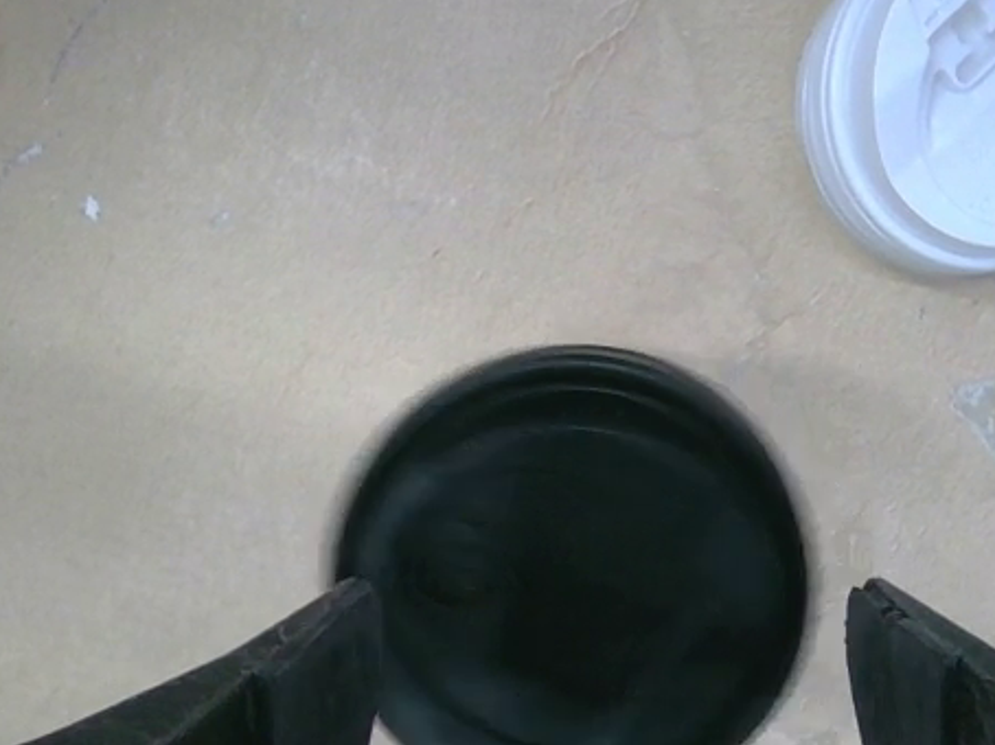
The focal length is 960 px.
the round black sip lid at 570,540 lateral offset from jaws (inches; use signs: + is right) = -0.3
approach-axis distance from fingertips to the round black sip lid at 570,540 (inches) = 0.5
